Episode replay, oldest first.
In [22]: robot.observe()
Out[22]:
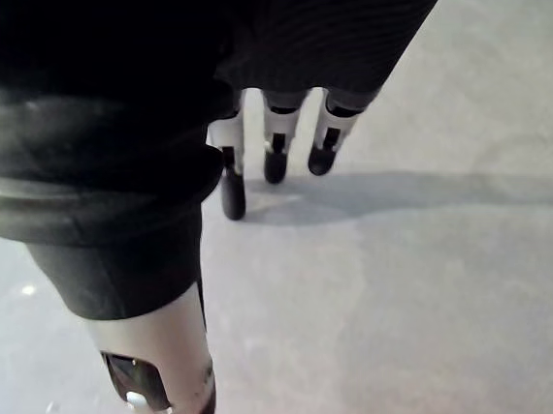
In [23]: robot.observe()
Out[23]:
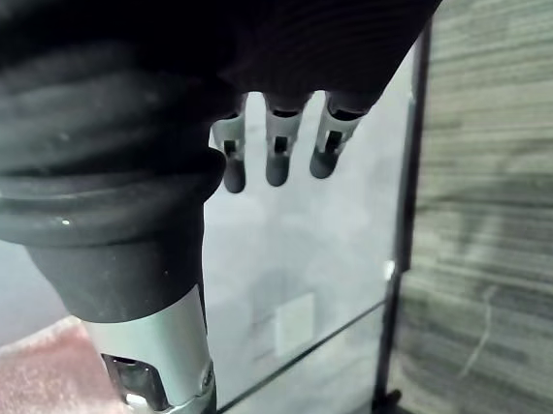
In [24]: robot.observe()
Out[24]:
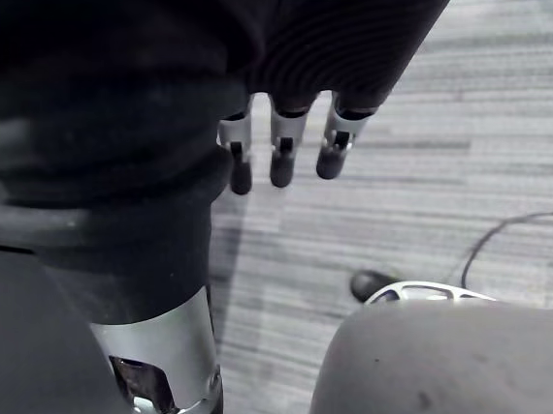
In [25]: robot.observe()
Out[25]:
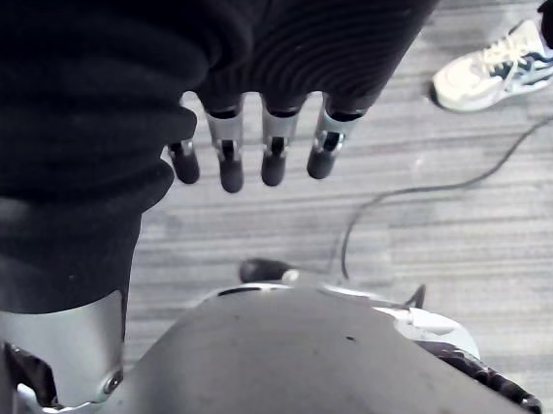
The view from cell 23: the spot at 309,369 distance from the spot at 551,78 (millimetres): 638
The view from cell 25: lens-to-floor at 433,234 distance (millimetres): 587
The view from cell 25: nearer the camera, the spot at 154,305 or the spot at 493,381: spot at 493,381
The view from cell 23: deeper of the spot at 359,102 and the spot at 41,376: spot at 41,376
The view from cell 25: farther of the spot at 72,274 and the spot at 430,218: spot at 430,218
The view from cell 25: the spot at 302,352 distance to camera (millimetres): 80
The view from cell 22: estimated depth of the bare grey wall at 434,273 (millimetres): 206
